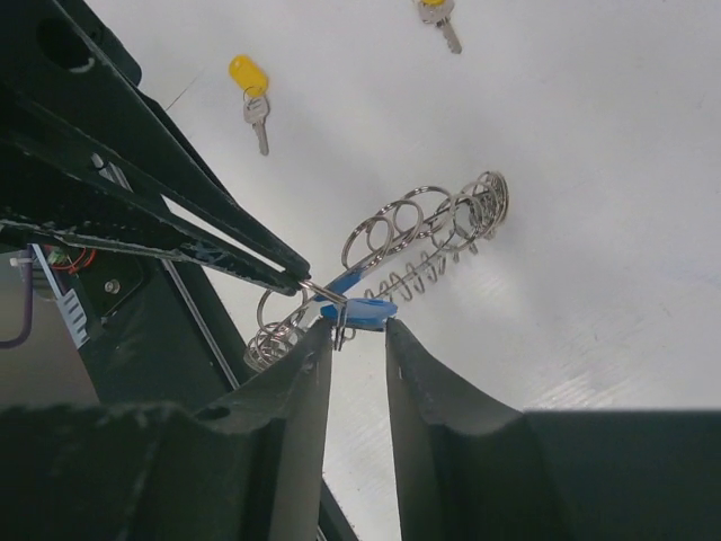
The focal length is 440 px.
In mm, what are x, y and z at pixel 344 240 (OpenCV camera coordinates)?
(-14, -28, 347)

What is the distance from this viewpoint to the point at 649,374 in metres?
0.273

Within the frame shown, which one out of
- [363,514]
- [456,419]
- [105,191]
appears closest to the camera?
[456,419]

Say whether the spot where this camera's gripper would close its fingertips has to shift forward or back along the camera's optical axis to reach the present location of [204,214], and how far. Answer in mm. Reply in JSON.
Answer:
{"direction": "back", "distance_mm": 41}

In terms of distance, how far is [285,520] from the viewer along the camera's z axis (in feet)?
0.229

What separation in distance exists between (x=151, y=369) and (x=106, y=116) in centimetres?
35.8

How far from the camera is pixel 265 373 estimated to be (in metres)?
0.096

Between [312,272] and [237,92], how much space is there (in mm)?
178

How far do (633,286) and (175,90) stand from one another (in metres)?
0.417

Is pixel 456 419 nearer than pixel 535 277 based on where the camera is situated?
Yes

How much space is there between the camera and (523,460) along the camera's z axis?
0.109 feet

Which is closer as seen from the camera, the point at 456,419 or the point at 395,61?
the point at 456,419

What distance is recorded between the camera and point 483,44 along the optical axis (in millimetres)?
319

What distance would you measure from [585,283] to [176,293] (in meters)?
0.334

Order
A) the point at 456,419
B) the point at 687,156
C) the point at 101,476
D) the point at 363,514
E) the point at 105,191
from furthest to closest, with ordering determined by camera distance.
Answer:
the point at 363,514
the point at 687,156
the point at 105,191
the point at 456,419
the point at 101,476

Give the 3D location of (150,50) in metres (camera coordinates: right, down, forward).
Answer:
(-0.207, -0.222, 0.427)

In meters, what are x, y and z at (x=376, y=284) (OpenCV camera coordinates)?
(0.011, 0.006, 0.335)

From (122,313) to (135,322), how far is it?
0.019 m

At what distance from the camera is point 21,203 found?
85 millimetres

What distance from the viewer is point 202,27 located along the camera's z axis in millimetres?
407

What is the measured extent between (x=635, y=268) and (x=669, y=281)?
2.0 centimetres

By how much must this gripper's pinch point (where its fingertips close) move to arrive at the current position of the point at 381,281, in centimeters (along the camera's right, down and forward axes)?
(1.6, -1.4, 18.5)

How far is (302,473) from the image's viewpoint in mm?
77

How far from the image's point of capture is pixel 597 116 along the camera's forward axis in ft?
0.954

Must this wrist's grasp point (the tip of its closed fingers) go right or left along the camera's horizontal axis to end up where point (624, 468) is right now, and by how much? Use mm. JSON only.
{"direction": "right", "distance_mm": 20}

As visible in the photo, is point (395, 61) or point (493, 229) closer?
point (493, 229)

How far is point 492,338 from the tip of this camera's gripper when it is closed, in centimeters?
18.3
